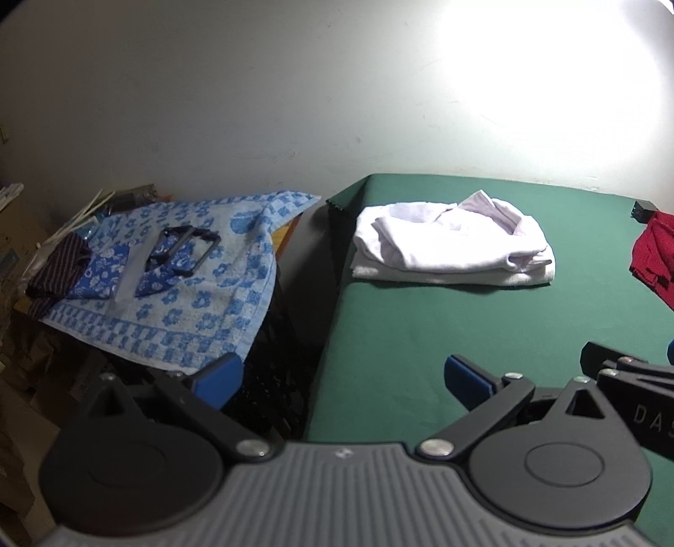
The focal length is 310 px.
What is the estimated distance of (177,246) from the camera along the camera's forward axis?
0.510 meters

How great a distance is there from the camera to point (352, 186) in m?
0.689

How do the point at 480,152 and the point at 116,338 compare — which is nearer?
the point at 116,338

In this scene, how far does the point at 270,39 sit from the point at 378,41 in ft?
0.706

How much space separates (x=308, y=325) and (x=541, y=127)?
2.831 ft

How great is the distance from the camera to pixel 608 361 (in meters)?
0.109

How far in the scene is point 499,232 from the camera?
392 mm

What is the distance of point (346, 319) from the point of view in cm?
36.2

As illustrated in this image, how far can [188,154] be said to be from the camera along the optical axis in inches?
26.47

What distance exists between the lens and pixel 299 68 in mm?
523

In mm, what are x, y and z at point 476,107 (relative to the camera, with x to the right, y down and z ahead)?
(264, -351, 530)

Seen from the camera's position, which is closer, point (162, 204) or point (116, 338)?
point (116, 338)

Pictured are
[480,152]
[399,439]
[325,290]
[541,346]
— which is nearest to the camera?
[399,439]

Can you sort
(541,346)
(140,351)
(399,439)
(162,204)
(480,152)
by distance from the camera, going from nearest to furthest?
(399,439)
(541,346)
(140,351)
(480,152)
(162,204)

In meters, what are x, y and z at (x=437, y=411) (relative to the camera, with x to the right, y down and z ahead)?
(0.084, 0.122, 0.265)

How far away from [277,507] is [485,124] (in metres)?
0.691

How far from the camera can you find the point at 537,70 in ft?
1.451

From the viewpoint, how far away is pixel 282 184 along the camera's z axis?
0.708m

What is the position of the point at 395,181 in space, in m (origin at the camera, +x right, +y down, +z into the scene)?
(0.100, -0.205, 0.625)

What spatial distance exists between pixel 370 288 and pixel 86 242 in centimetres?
70.0

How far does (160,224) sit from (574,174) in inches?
37.92

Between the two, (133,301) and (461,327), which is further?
(133,301)
